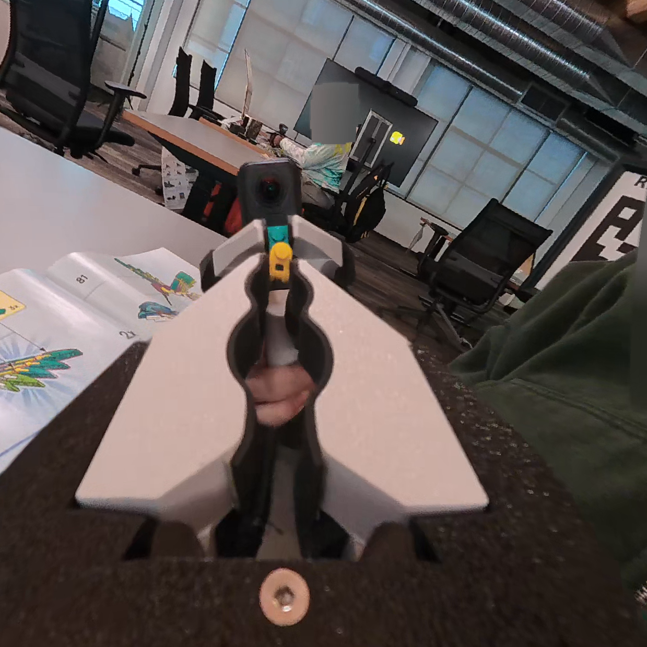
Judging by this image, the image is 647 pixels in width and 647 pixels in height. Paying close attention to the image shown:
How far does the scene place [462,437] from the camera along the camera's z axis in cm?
7.8

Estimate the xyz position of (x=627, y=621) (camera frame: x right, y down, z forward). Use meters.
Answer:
(0.036, 0.036, 0.058)

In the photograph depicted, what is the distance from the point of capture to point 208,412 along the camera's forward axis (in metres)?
0.077

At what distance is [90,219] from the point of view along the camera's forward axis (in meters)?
0.452

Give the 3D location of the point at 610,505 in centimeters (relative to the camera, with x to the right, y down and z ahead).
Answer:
(11.8, 7.6, 19.7)

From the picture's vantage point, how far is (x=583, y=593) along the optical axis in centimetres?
6.0

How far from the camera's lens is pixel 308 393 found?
0.807 ft

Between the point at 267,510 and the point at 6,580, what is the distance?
0.204 metres

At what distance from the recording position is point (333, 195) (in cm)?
328.9

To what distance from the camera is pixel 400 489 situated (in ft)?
0.225

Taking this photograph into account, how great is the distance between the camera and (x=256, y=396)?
0.237 metres

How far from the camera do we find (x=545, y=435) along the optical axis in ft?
0.780

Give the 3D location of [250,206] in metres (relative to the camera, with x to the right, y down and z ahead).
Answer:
(-0.056, -0.084, 0.292)

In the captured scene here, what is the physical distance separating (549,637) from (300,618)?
28mm
